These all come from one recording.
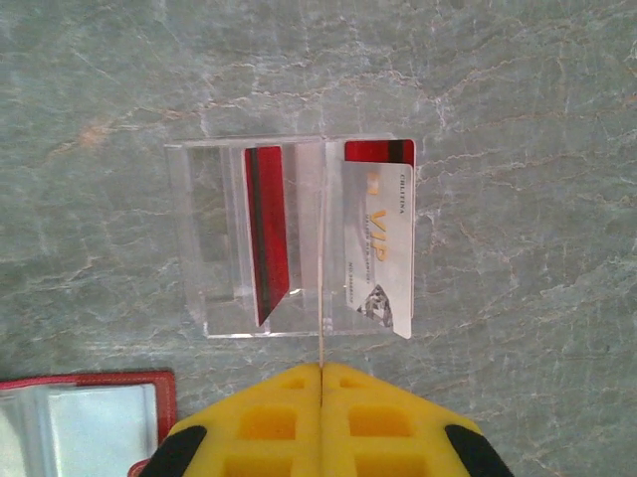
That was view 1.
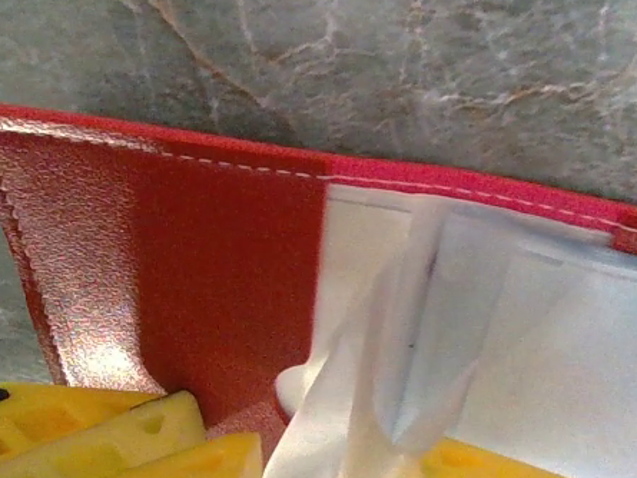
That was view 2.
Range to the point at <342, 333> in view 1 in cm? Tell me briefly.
Around 27.2 cm.
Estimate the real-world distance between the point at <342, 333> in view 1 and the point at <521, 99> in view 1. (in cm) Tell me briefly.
About 19.9 cm.
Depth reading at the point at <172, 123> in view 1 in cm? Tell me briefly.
Roughly 22.2 cm from the viewpoint.
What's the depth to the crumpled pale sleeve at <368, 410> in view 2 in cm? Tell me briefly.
10.3 cm or so.
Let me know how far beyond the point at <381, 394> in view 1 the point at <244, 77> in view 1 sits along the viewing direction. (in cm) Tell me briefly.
The point at <244, 77> in view 1 sits 15.0 cm further back.
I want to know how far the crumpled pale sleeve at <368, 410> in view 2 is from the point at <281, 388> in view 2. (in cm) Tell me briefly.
About 1.8 cm, straight-line.
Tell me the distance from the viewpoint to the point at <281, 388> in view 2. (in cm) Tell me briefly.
That's 11.0 cm.
